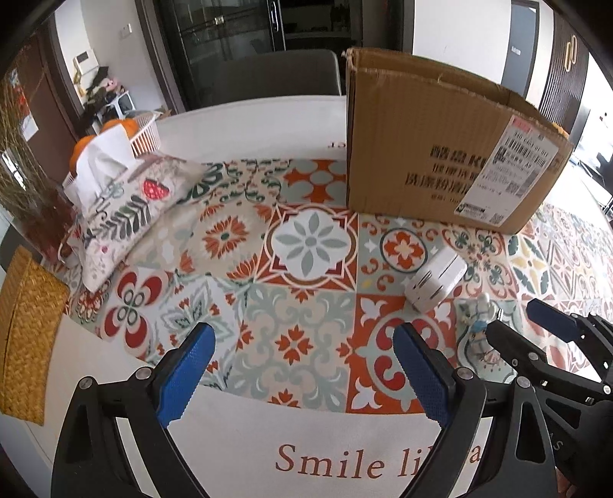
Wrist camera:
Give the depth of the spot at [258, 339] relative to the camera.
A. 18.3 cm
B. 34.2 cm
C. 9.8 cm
A
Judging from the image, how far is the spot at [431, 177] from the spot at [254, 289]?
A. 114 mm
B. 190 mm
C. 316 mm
B
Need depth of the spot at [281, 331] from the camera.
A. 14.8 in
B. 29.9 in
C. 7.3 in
C
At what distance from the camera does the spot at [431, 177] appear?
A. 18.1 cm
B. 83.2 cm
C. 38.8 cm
A
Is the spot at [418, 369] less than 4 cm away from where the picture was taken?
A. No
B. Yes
A
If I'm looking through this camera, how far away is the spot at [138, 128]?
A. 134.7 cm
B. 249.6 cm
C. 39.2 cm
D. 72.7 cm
C
